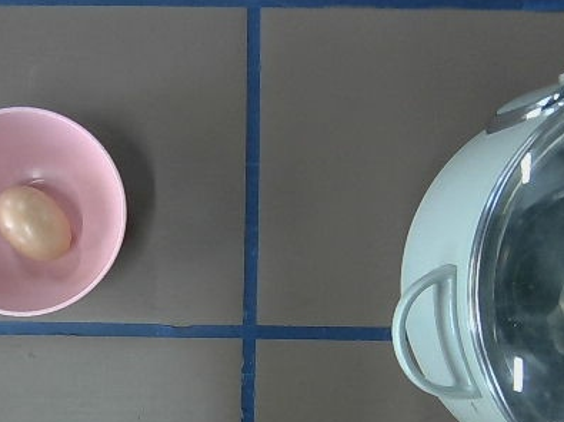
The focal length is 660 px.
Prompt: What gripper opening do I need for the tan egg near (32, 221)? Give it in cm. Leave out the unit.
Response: 5.8

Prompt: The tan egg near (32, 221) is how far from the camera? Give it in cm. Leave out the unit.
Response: 45.8

